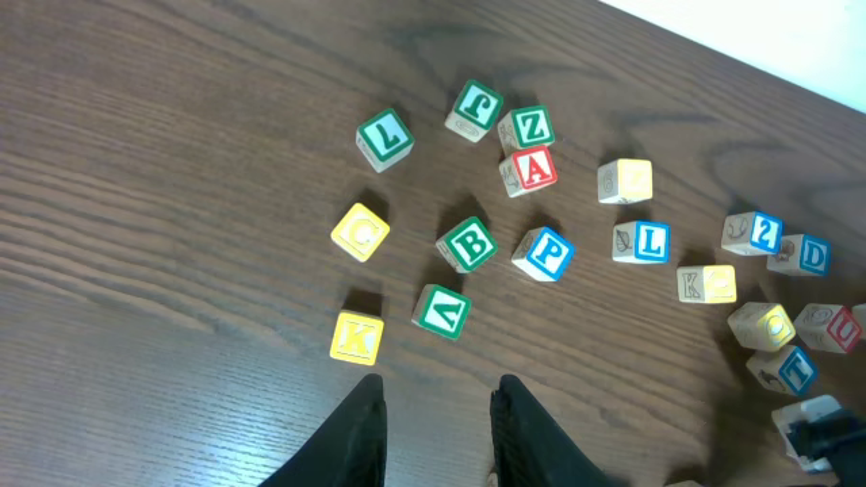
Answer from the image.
> tool tip to the green-faced cube at <383, 137>, in tool frame
In metres, please.
Left 0.037 m, up 0.005 m and forward 0.235 m.
> Which way is the red-faced cube at <528, 169> from the gripper, left or right?
Right.
> Tell me the sideways offset of the yellow cube at <359, 234> relative to the end effector. In metres, please.
Left 0.052 m.
> If the gripper moves 0.3 m in the direction it points, is it still short of the yellow cube at <359, 234>, or not?
Nope.
